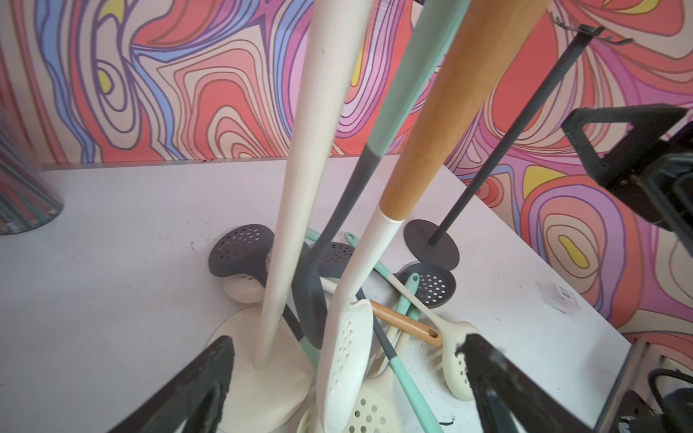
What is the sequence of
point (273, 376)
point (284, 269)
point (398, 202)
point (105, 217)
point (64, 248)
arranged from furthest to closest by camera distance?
point (105, 217) → point (64, 248) → point (273, 376) → point (284, 269) → point (398, 202)

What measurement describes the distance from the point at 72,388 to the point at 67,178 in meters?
0.326

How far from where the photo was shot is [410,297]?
0.402 metres

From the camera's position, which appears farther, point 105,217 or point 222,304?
point 105,217

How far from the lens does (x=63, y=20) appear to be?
336 mm

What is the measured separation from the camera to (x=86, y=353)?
26.8 centimetres

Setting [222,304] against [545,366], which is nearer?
[222,304]

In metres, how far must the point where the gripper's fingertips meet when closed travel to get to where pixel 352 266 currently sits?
0.047

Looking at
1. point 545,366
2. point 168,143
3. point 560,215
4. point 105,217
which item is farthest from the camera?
point 560,215

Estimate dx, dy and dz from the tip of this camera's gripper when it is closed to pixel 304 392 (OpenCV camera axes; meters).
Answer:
(-0.055, 0.161, 0.209)

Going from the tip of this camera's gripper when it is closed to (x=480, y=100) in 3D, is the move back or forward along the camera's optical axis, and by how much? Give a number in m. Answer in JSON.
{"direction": "back", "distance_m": 0.021}

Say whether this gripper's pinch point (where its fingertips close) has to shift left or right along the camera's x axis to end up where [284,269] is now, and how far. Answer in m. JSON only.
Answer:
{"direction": "left", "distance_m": 0.043}

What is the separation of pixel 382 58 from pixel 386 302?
1.806 ft

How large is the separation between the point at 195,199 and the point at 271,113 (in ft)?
0.818

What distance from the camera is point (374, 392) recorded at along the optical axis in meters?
0.270

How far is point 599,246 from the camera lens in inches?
24.45

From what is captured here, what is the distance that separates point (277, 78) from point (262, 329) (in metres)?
0.486

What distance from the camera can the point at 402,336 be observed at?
0.359 m

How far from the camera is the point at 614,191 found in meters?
0.215

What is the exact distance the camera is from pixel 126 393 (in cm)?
25.7

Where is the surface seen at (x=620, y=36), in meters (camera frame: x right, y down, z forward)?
(0.618, -0.376, 0.548)

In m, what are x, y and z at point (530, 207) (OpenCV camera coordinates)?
(0.558, -0.015, 0.741)

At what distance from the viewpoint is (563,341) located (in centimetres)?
49.1

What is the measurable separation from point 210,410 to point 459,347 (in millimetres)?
365

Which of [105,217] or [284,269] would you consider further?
[105,217]

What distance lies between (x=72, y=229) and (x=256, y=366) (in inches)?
12.98

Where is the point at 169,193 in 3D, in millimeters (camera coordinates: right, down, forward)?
(-328, -33, 444)
